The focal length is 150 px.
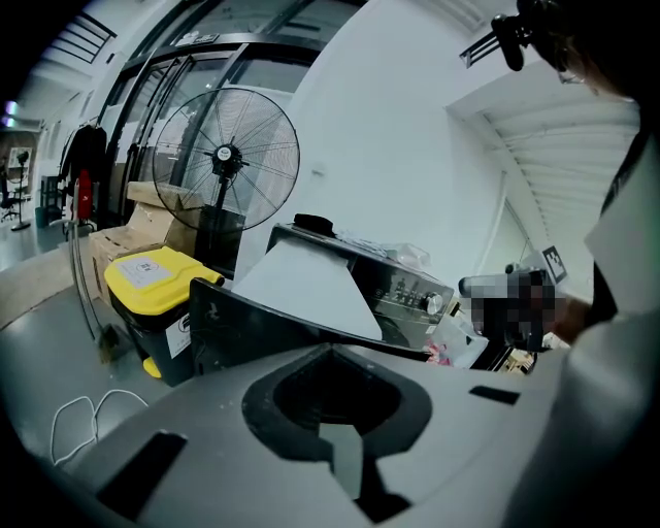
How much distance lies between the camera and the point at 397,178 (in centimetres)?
105.4

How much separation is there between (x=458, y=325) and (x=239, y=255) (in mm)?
2018

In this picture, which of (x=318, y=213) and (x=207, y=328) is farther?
(x=318, y=213)

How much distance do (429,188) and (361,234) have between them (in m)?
0.731

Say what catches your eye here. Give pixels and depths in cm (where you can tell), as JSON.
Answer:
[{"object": "standing fan", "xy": [225, 155], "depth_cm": 57.2}, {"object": "drawer", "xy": [304, 289]}]

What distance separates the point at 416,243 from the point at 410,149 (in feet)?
2.589

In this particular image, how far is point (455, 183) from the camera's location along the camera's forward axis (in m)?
1.104

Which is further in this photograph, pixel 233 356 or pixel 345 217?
pixel 345 217

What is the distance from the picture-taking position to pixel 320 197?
1.044 meters

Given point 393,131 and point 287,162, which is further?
point 393,131

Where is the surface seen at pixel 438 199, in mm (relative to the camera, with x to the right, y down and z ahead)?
(955, -572, 1132)

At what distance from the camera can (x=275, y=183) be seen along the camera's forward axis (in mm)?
813

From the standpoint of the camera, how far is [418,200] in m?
1.117

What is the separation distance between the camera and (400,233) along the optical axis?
1.179 m

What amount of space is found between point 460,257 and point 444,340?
850 mm

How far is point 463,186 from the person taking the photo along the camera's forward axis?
112.1cm

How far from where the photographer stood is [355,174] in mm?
1021

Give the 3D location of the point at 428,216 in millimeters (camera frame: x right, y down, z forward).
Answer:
(847, -419, 1163)
